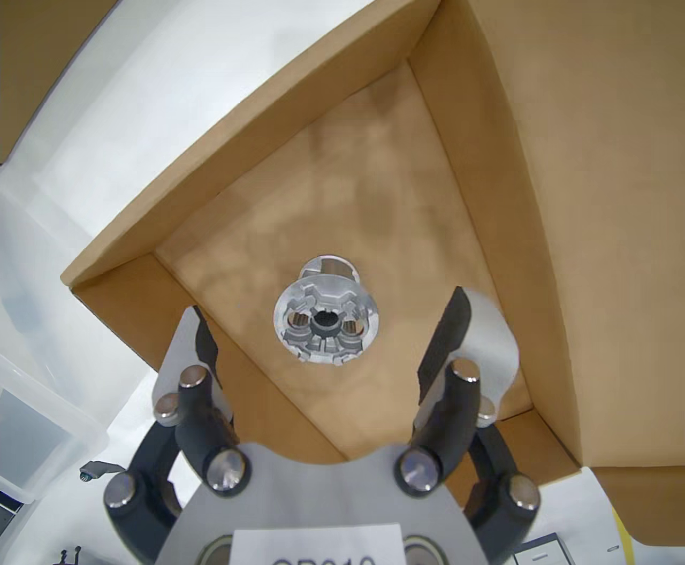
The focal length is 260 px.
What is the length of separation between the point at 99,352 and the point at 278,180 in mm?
252

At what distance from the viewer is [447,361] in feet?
0.267

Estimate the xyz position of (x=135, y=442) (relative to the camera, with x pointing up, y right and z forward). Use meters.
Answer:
(-0.197, -0.243, 0.302)

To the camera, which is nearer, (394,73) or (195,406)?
(195,406)

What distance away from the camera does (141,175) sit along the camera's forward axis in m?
0.169

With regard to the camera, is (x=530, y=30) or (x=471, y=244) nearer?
(x=530, y=30)

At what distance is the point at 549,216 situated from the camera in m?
0.092

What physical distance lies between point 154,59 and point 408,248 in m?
0.194

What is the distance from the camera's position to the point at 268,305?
7.84 inches

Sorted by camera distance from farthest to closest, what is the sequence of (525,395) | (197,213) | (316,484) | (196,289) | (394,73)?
(525,395) > (196,289) > (197,213) > (394,73) > (316,484)

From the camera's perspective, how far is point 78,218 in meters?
0.184

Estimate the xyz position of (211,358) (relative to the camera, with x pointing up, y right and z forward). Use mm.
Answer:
(-30, -47, 99)

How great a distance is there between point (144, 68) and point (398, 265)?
0.201m

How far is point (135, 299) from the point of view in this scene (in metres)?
0.157

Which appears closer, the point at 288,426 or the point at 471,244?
the point at 471,244

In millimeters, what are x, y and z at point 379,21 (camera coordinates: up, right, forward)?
(85, 15, 76)

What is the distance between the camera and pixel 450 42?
0.290 feet

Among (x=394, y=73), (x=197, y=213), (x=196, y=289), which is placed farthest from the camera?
(x=196, y=289)

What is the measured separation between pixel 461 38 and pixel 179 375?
152mm

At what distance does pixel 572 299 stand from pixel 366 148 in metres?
0.129

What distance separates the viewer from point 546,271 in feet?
0.364

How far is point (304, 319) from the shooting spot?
0.146 meters

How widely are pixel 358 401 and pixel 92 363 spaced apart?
0.891 ft
